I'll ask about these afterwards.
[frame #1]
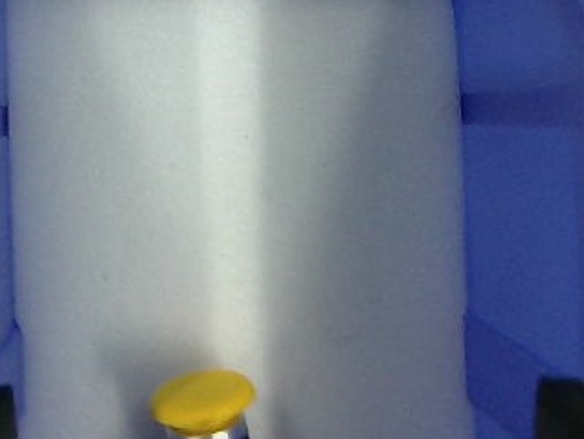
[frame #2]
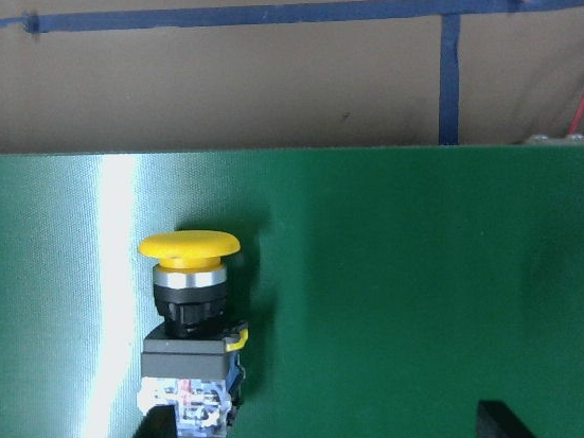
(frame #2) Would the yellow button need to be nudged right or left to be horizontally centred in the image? right
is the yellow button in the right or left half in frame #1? left
